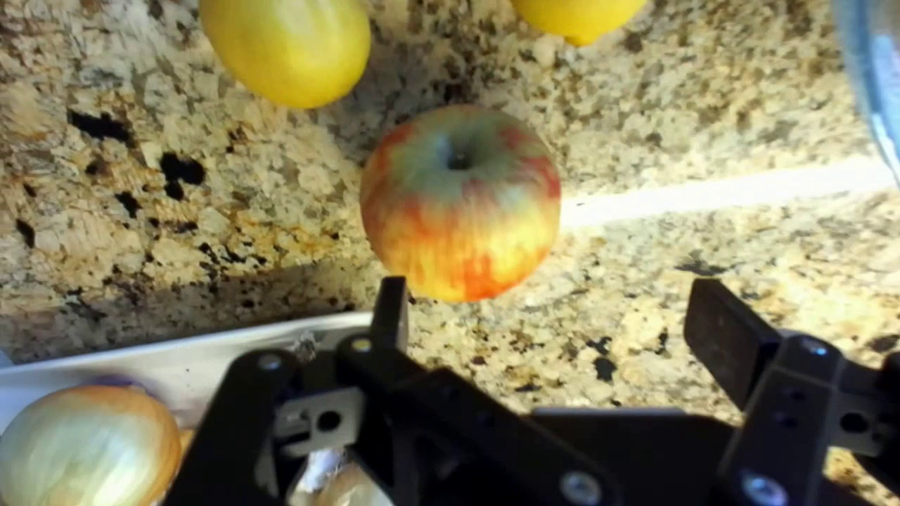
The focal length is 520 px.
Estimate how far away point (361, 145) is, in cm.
25.2
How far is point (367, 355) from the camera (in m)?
0.112
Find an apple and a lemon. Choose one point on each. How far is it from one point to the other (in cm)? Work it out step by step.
Apple: pixel (460, 178), depth ≈ 18.1 cm
Lemon: pixel (292, 44), depth ≈ 17.6 cm
Gap across the image ≈ 7.3 cm
Depth gap = 18.1 − 17.6 = 0.5 cm
Total distance = √(gap across the image² + depth gap²) = √(7.3² + 0.5²) = 7.3 cm
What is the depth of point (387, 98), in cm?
23.9
